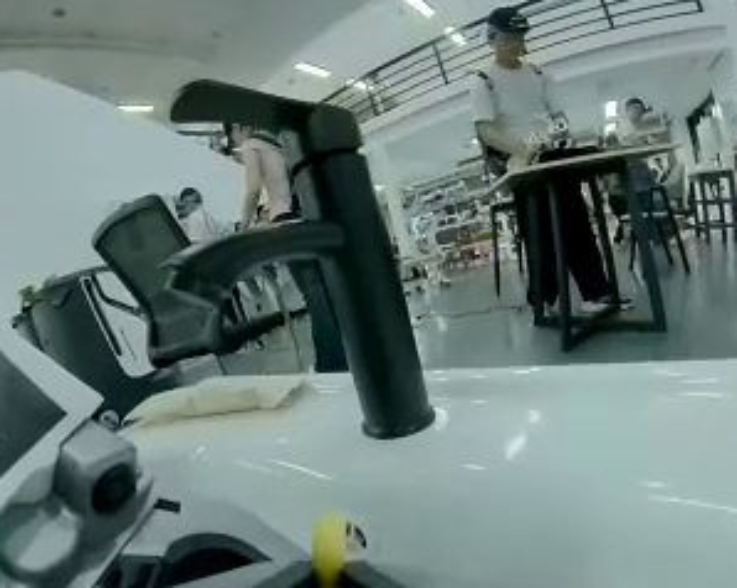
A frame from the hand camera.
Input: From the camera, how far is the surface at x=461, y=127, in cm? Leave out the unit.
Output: 568.9
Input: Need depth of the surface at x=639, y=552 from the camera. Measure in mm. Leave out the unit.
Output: 89
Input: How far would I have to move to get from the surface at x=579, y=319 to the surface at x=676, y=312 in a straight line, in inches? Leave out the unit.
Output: 21.4
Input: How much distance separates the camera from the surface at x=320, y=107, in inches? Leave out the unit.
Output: 7.4
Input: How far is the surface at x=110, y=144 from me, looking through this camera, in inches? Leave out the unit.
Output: 136.8
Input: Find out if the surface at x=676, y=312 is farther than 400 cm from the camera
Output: nope
